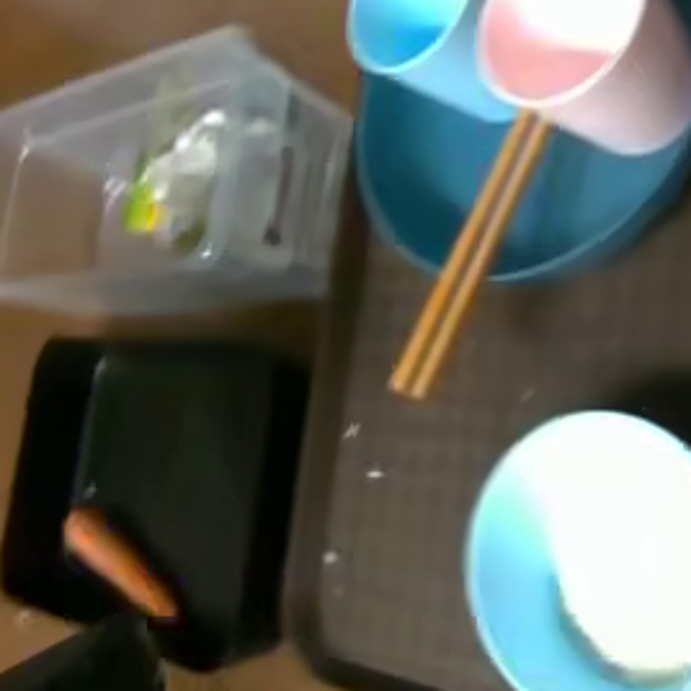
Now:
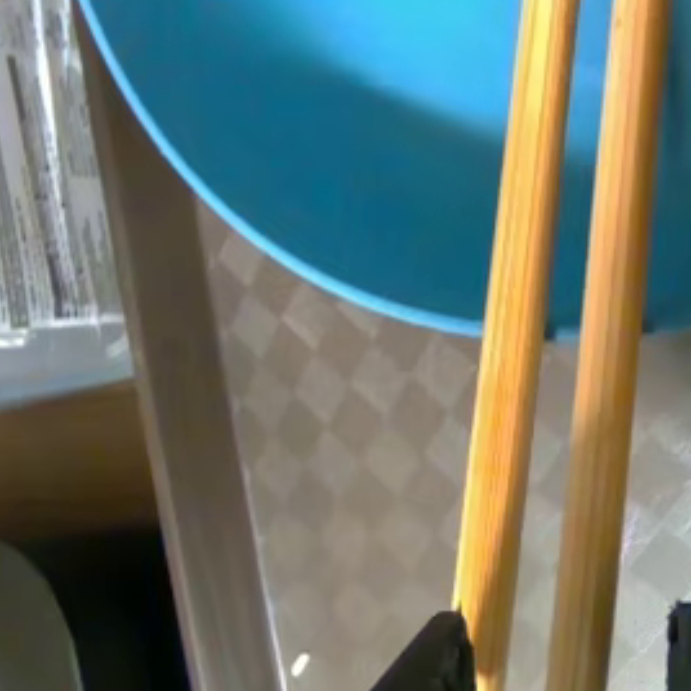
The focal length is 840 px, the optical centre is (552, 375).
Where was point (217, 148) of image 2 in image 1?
[387, 203]
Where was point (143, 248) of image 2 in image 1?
[344, 238]
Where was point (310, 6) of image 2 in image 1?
[433, 162]
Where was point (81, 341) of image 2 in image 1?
[310, 267]
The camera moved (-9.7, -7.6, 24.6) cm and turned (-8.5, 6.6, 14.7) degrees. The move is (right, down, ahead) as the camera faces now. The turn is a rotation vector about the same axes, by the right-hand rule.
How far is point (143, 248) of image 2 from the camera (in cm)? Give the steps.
In image 1: (344, 238)
Lens distortion: small
Without the rotation = (344, 238) rotated by (8.5, -6.6, -14.7) degrees = (183, 175)
Disparity in y = 175 - 248 = -73 px
Pixels from centre = 175 - 375 = -200 px
Depth = (focal length * move down - pixels from centre * move ahead) / disparity = (840 * (-7.6) - (-200) * 24.6) / (-73) = (-6384 - (-4920)) / (-73) = -1464 / (-73) = 20.1 cm
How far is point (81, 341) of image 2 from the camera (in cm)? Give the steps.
In image 1: (310, 267)
Lens distortion: small
Without the rotation = (310, 267) rotated by (8.5, -6.6, -14.7) degrees = (156, 214)
Disparity in y = 214 - 341 = -127 px
Pixels from centre = 214 - 375 = -161 px
Depth = (focal length * move down - pixels from centre * move ahead) / disparity = (840 * (-7.6) - (-161) * 24.6) / (-127) = (-6384 - (-3960.6)) / (-127) = -2423.4 / (-127) = 19.1 cm
